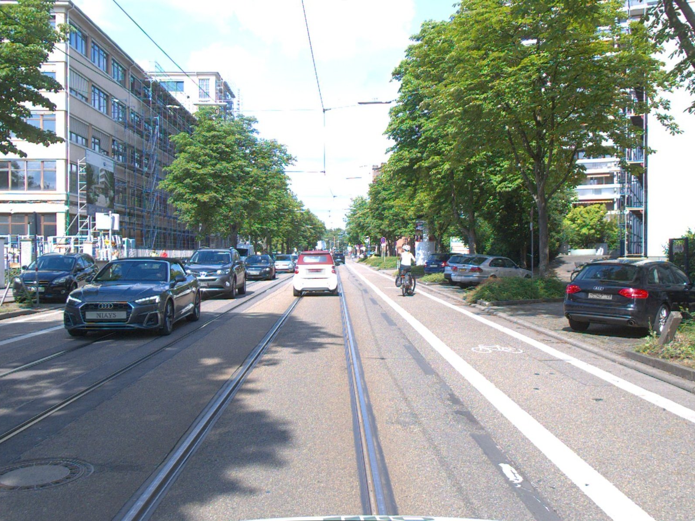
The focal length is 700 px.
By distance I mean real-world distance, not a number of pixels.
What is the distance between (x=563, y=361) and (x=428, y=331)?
3.82 meters

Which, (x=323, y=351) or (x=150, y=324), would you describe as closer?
(x=323, y=351)

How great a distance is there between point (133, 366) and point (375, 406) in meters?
4.25

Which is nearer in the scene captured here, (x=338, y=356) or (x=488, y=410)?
(x=488, y=410)

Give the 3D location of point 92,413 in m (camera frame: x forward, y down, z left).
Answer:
(6.79, 1.41, 2.47)

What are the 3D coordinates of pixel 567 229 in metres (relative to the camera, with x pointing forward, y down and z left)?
(51.05, -2.19, -15.93)

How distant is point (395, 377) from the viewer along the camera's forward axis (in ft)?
28.5

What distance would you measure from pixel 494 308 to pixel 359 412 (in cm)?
1296

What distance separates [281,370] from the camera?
9258 millimetres

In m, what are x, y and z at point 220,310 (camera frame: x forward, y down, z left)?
(18.51, 1.27, 3.34)

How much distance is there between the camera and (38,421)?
658cm

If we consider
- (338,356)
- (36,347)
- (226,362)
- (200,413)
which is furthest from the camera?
(36,347)

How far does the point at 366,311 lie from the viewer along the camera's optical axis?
59.7 ft

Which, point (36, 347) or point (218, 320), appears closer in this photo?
point (36, 347)

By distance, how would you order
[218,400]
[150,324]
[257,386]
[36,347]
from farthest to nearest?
[150,324] → [36,347] → [257,386] → [218,400]

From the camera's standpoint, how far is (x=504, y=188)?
4098cm

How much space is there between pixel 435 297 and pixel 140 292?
14243 mm

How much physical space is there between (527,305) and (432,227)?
101 feet

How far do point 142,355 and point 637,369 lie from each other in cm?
709

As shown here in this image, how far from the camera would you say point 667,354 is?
9.93 metres

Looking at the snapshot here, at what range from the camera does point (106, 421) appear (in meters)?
6.42

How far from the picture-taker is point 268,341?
12.1m

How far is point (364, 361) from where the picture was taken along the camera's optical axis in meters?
9.90
